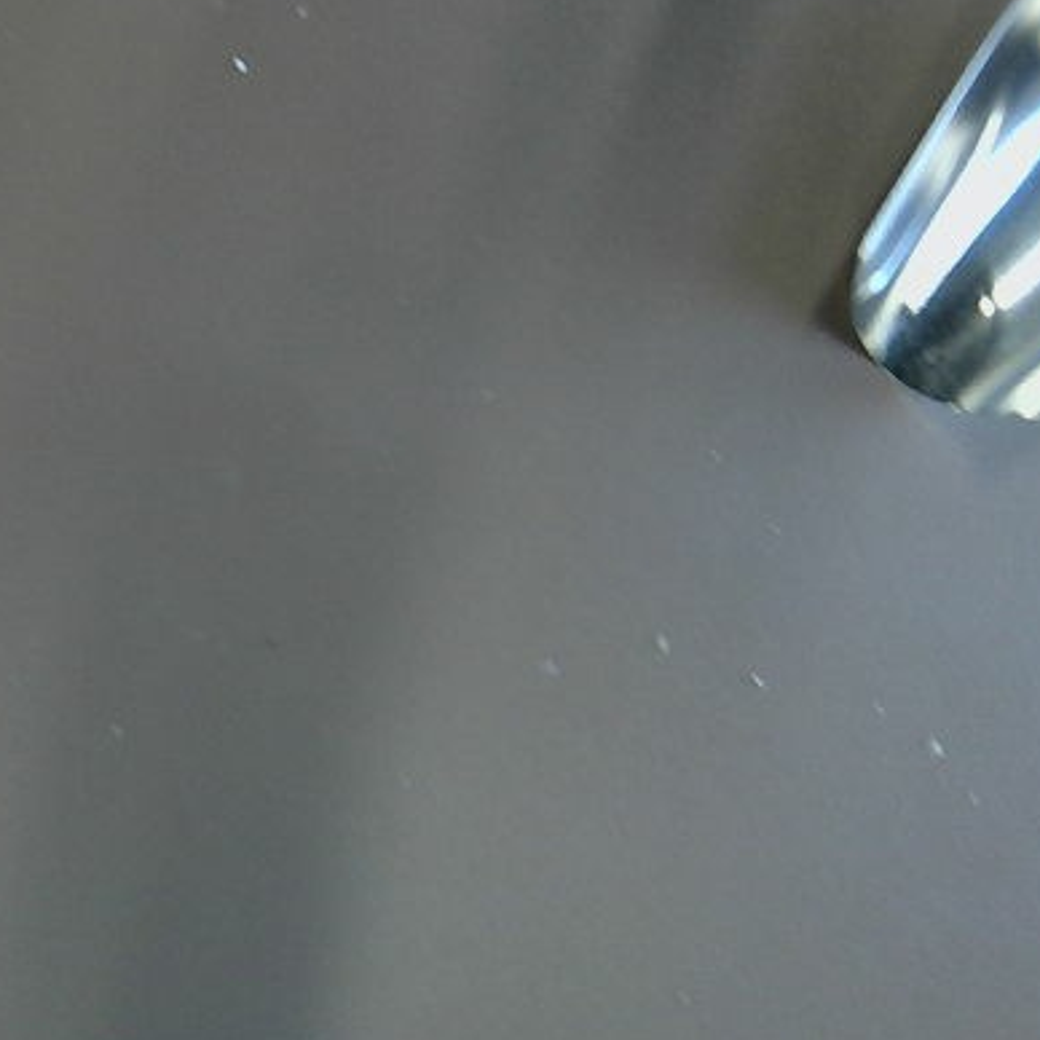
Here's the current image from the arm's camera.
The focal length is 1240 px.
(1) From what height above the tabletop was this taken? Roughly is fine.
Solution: 351 millimeters
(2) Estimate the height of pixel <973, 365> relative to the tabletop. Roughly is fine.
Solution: 15 millimeters
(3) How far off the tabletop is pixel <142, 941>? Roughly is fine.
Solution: 0 millimeters
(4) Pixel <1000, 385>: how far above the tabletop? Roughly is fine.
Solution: 16 millimeters
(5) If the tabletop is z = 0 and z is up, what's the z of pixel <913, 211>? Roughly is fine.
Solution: 25 millimeters
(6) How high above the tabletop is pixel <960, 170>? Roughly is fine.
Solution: 27 millimeters
